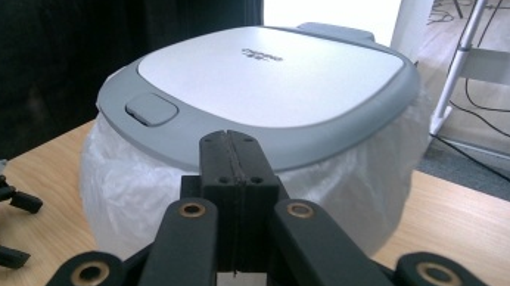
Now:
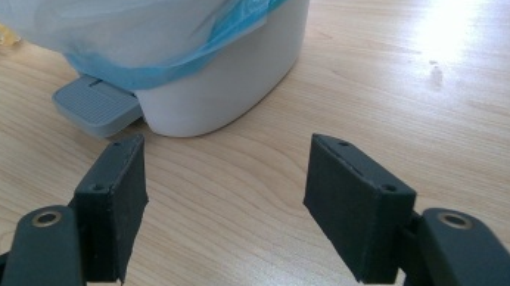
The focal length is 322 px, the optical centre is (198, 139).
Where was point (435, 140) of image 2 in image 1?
out of view
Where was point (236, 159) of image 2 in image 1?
out of view
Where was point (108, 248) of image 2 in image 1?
on the gripper
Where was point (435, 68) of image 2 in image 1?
out of view
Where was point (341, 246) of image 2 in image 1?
on the gripper
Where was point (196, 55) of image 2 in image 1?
out of view
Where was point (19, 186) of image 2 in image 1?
out of view
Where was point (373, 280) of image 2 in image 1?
on the gripper
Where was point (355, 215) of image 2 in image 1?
on the gripper
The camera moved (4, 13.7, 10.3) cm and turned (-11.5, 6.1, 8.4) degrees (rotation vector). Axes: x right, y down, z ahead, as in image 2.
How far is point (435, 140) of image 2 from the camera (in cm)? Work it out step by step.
Match in image 1: out of view, so can't triangulate
Depth ≈ 19.8 cm
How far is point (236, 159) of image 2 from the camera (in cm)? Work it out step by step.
Match in image 1: out of view, so can't triangulate
Depth ≈ 20.8 cm
